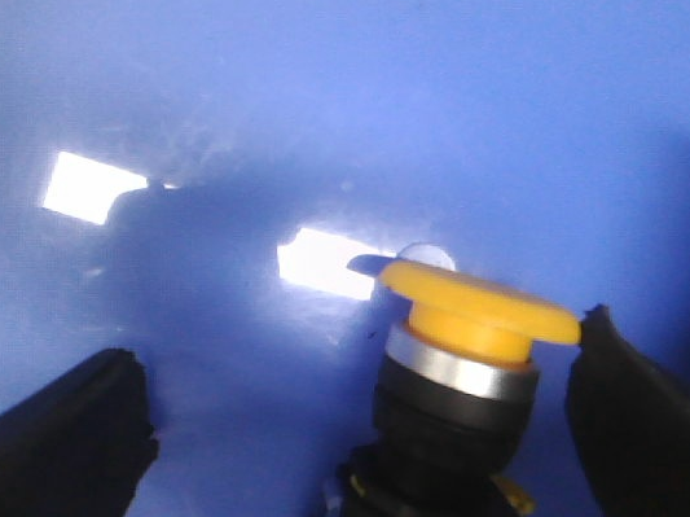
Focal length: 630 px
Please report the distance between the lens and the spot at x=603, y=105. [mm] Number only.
147
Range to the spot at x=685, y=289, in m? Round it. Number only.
0.15
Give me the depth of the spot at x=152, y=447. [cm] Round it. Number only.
13
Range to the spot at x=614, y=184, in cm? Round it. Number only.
15
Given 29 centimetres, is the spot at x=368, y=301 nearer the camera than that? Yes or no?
Yes
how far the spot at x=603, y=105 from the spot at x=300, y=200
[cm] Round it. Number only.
7
